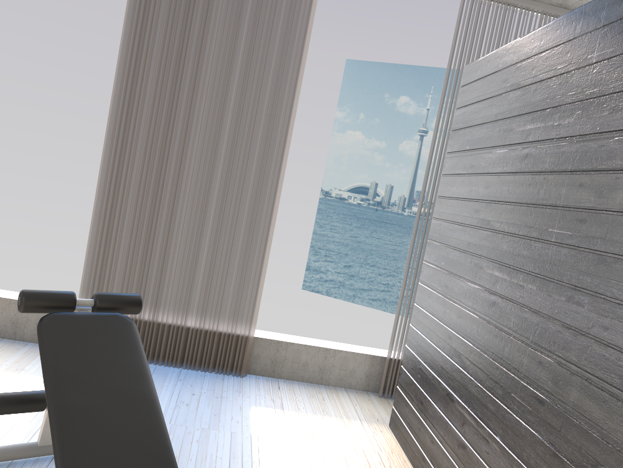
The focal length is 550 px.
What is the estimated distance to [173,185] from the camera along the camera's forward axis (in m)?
3.46

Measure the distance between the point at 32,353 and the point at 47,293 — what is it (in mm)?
1651

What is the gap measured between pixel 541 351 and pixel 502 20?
8.24 feet

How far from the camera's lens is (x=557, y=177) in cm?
199

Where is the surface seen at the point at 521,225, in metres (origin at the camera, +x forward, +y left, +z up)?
(2.19, -0.83, 0.03)

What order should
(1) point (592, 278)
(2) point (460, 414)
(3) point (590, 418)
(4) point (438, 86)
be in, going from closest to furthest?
(3) point (590, 418), (1) point (592, 278), (2) point (460, 414), (4) point (438, 86)

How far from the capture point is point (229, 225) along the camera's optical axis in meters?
3.53

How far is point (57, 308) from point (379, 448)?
1839mm

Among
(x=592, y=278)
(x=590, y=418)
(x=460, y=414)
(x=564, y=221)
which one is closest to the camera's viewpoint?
(x=590, y=418)

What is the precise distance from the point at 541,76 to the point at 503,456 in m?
1.49

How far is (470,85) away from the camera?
118 inches

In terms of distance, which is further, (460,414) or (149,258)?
(149,258)

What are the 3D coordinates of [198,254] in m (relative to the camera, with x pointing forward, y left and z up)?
(3.51, 0.72, -0.13)

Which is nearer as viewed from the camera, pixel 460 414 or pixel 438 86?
pixel 460 414

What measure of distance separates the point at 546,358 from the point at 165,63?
269 cm

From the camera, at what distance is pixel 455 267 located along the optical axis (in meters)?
2.74

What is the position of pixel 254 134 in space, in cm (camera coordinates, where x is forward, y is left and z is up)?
(349, 36, 63)

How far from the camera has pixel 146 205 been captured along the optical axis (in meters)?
3.45

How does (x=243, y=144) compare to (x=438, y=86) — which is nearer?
(x=243, y=144)

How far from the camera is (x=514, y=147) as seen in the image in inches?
93.0

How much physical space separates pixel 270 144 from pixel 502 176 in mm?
1569

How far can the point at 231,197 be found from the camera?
3529 mm

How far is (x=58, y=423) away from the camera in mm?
1639
